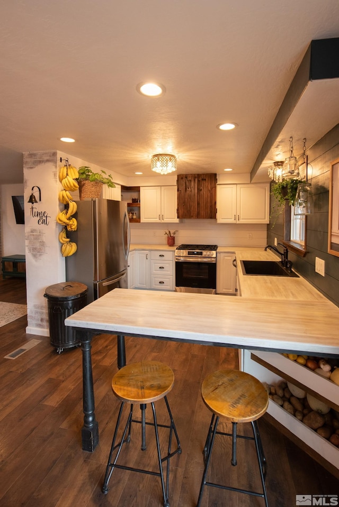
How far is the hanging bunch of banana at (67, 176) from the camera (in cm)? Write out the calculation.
Endpoints: (67, 161), (67, 191)
Physical size ≈ 33.7 cm
Size in the image = 191 - 161 = 30 px
Focal length ≈ 260 px
Depth = focal length * physical size / size in the image = 260 * 33.7 / 30 = 292.1 cm
